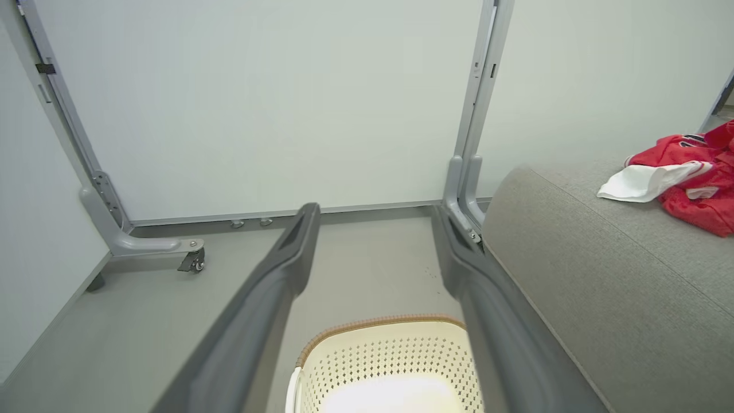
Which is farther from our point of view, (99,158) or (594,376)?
(99,158)

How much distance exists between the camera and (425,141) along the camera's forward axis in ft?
2.685

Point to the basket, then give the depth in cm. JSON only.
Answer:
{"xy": [390, 355], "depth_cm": 50.2}

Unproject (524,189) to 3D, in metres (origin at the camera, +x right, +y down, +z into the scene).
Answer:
(0.328, -0.019, 0.584)

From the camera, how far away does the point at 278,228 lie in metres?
0.899

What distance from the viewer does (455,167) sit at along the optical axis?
2.849 ft

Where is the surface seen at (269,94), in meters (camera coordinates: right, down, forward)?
(-0.236, -0.250, 0.676)

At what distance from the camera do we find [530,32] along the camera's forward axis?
713mm

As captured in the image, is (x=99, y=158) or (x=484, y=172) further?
(x=484, y=172)

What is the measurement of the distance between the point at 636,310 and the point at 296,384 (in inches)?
18.10

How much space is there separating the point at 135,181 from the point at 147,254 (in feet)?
0.645

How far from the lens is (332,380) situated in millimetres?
486

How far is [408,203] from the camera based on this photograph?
921 millimetres

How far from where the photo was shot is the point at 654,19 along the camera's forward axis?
743 millimetres

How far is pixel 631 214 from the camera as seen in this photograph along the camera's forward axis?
1.376 ft

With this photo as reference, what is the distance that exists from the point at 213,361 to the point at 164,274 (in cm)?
85.0

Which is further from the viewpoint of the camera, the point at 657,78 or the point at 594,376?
the point at 657,78

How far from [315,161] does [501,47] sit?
22.59 inches
